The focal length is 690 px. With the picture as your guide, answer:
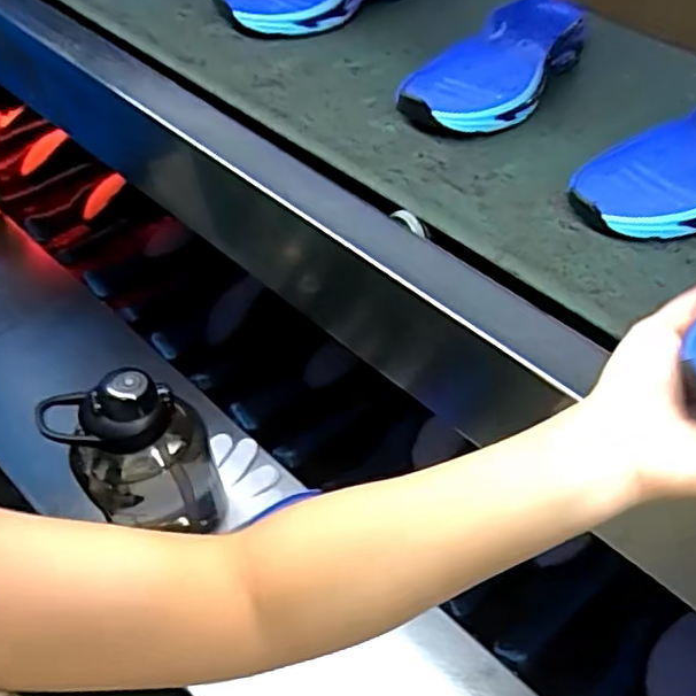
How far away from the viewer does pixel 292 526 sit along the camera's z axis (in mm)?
329

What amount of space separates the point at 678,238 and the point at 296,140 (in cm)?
28.2

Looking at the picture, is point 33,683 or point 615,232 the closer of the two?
point 33,683

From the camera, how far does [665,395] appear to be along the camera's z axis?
284mm

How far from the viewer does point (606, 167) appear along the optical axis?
0.483 metres

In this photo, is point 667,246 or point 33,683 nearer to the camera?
point 33,683

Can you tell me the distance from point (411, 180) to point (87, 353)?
70.2 cm

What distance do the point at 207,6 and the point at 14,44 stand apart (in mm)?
173

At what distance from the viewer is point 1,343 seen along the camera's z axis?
1.043 m

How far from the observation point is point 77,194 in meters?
1.300

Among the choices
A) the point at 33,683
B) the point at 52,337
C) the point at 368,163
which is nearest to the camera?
the point at 33,683

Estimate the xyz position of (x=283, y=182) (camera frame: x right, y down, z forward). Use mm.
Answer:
(-41, -107, 488)

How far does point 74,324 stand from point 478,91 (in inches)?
29.34

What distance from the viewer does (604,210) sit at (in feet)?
1.443

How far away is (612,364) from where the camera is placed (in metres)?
0.302

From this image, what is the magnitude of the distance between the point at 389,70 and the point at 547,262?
0.904 feet

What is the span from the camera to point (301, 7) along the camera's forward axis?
65.7 centimetres

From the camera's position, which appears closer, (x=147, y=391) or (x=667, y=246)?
(x=667, y=246)

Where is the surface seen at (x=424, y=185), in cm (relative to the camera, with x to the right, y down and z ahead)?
(5.6, -11.0, 50.2)

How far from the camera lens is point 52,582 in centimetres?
24.2

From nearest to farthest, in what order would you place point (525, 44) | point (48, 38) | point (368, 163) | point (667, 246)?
point (667, 246)
point (368, 163)
point (525, 44)
point (48, 38)

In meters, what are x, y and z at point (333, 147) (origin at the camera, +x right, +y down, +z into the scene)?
(-0.008, -0.143, 0.537)

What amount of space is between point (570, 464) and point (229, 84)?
451 millimetres
